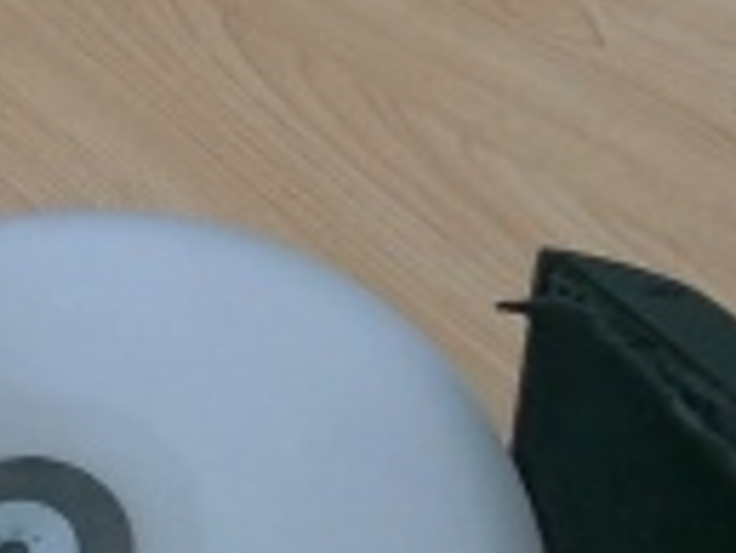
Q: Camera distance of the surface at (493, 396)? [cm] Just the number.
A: 26
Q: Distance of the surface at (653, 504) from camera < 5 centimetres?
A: No
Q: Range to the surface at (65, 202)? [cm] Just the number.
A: 30
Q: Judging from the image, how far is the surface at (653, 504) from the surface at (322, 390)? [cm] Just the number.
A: 2
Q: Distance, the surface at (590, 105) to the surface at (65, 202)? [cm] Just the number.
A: 13
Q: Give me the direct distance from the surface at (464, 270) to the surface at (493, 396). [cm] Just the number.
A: 3
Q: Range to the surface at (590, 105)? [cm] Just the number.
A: 32
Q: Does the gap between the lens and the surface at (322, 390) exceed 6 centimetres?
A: Yes
